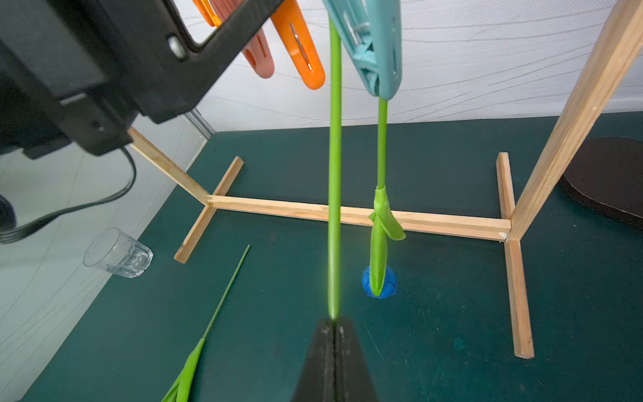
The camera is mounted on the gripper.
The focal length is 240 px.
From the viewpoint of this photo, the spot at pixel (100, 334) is 509 millimeters away.
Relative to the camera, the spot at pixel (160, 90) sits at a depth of 97 millimeters.
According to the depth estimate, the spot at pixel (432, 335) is 309 millimeters from the camera.
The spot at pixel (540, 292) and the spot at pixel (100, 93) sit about 435 millimeters from each other.
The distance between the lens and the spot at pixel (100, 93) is 96 millimeters.
